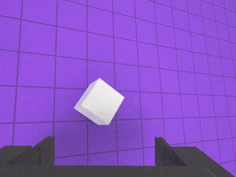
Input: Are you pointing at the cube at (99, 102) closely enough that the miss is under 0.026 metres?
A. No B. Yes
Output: A
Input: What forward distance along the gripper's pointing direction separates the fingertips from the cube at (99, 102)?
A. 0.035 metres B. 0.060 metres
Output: A
